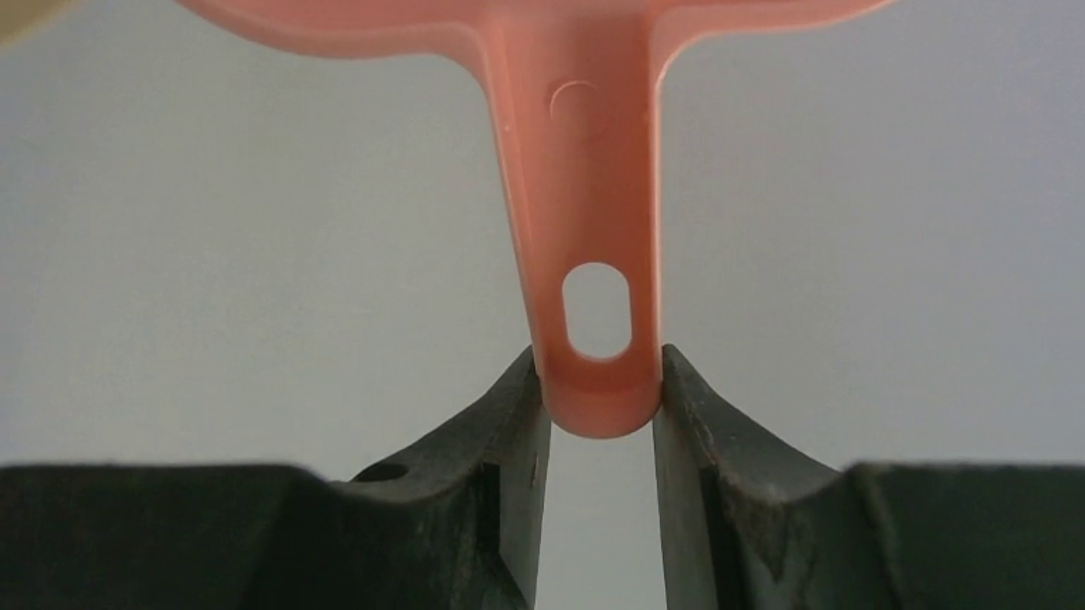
**Question:** What gripper opening do I need for the pink dustpan handle near (571, 81)? (Unit: centimeters) Number only.
**Answer:** 2.4

